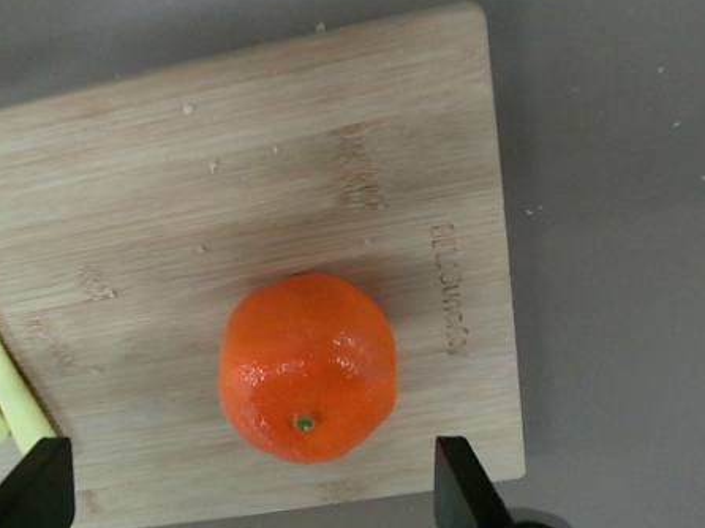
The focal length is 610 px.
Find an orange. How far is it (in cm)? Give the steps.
Position in the image: (309, 365)
Endpoints: (307, 274), (307, 462)
Span in pixels = 462 - 274 = 188 px
Real span ≈ 7.3 cm
Distance from the camera = focal length · real span / span in pixels = 610 · 7.3 / 188 = 23.7 cm
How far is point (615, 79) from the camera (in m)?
0.241
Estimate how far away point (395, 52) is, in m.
0.226
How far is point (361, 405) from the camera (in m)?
0.225
